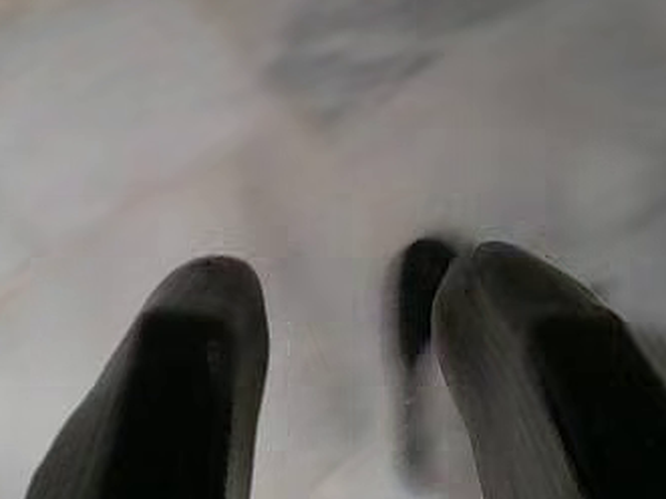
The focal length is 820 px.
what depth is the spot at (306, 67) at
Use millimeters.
Roughly 659 mm.
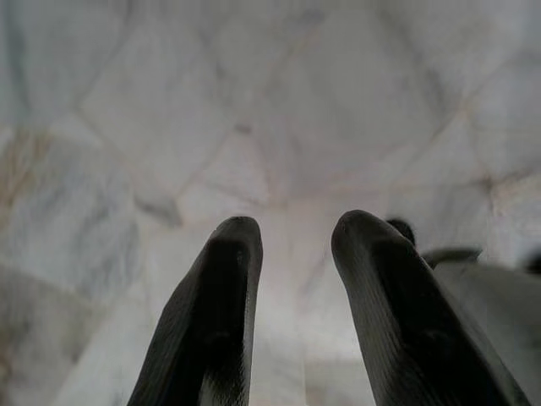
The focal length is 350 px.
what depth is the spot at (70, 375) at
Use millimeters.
Roughly 819 mm.
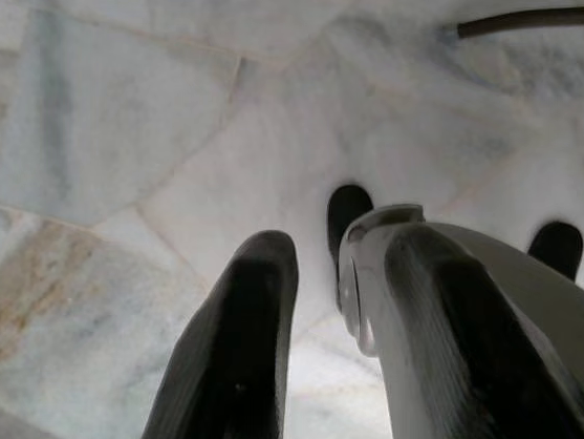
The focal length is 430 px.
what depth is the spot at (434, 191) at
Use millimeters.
Roughly 628 mm.
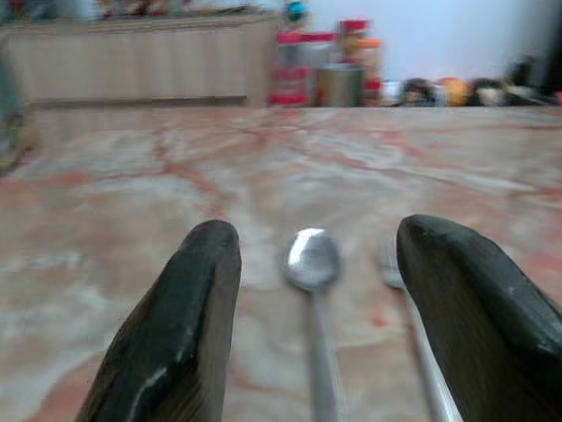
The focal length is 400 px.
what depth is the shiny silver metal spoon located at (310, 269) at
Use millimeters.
Roughly 272 mm.
